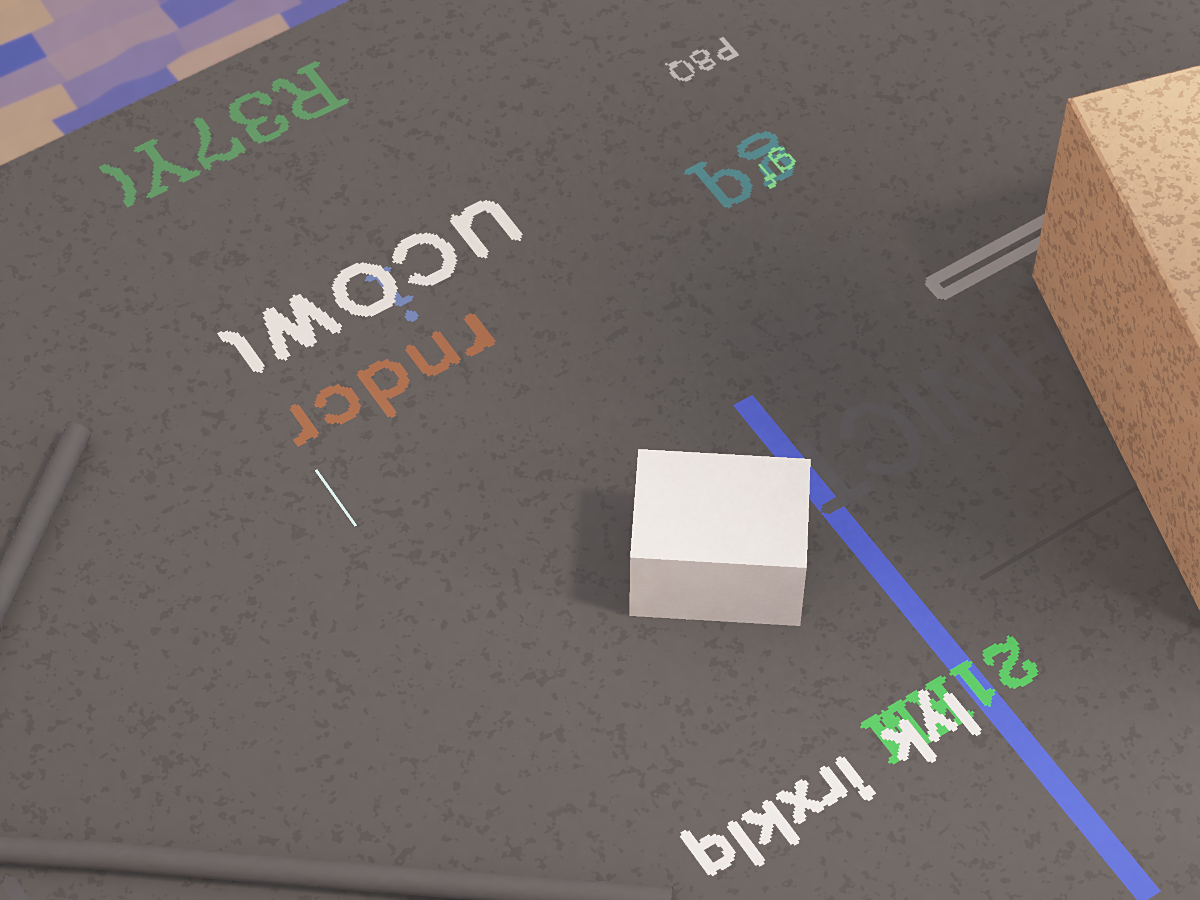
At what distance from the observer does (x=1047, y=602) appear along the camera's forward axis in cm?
67.4

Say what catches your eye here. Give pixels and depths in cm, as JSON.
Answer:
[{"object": "block", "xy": [719, 537], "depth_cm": 65.4}]

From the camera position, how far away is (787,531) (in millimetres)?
655

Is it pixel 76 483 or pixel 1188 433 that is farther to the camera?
pixel 76 483

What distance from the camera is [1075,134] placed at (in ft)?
2.198

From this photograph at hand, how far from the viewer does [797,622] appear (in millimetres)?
669

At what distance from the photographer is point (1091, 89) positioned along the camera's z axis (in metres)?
0.758

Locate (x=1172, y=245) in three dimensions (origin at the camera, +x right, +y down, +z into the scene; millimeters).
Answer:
(124, -44, 645)

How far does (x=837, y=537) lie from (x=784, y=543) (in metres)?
0.034

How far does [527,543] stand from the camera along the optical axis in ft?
2.240

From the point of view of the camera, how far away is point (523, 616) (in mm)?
672

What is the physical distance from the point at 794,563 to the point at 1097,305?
9.9 centimetres

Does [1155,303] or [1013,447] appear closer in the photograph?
[1155,303]

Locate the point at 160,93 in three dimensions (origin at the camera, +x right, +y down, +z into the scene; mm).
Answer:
(-112, -91, 757)

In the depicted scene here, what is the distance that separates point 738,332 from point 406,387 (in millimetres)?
81

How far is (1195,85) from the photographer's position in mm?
670

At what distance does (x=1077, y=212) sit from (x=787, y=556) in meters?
0.108

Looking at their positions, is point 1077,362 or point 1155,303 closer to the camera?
point 1155,303
